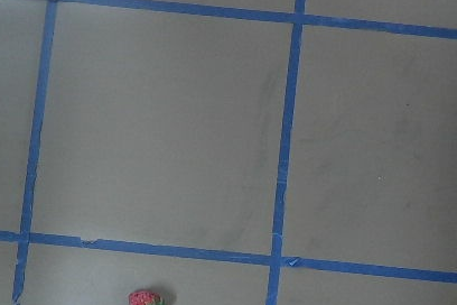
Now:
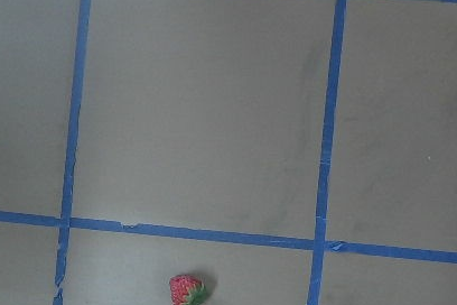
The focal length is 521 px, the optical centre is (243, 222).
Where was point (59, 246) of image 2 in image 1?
[18, 261]
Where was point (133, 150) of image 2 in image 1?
[95, 167]
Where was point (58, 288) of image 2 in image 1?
[16, 304]
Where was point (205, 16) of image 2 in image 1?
[167, 39]
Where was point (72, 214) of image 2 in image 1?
[31, 230]
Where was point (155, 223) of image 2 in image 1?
[115, 239]
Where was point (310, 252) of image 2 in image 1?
[267, 268]
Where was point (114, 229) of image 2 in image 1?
[74, 244]
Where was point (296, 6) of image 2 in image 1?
[254, 32]
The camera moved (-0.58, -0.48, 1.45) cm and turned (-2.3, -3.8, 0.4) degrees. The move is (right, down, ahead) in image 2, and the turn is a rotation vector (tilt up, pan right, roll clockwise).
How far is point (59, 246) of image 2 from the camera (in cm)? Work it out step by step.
In image 1: (18, 261)
Lens distortion: small
Corrected for the turn = (18, 261) rotated by (2.3, 3.8, -0.4) degrees = (59, 241)
Shift in y = 241 - 246 = -5 px, too small to triangulate
Estimated depth: about 50.3 cm
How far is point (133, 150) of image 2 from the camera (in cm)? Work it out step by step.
In image 1: (95, 167)
Lens distortion: small
Corrected for the turn = (95, 167) rotated by (2.3, 3.8, -0.4) degrees = (131, 148)
Shift in x = 131 - 133 = -2 px, too small to triangulate
Estimated depth: about 49.5 cm
